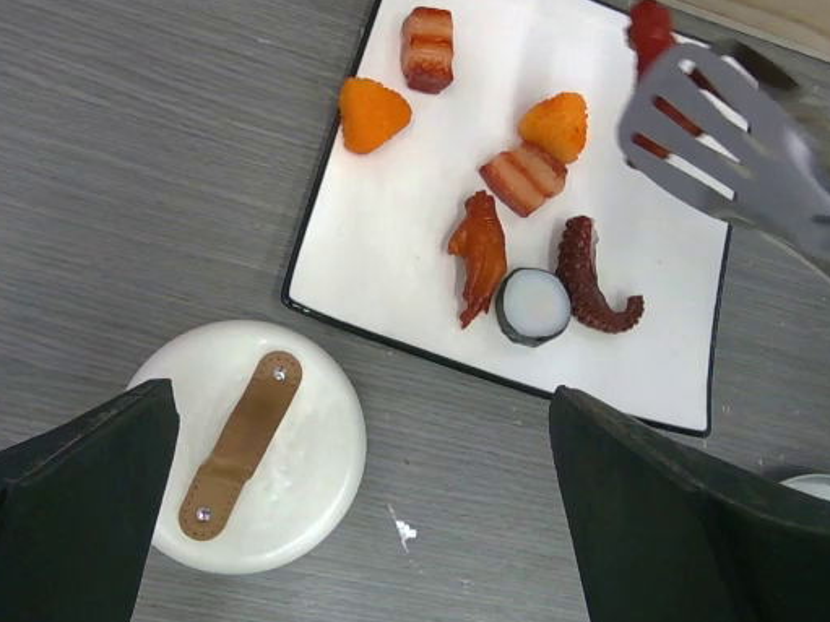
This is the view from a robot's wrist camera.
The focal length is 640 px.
Q1. how far forward must the claw go to be level with the glossy square plate near (x=403, y=257)
A1. 13.2 centimeters

Q2. Quick one: fingertip distance to the round lid near (x=249, y=444)?
A2. 10.8 centimeters

Q3. hmm, the glossy square plate near (x=403, y=257)... left of my hand or right?
A3. Right

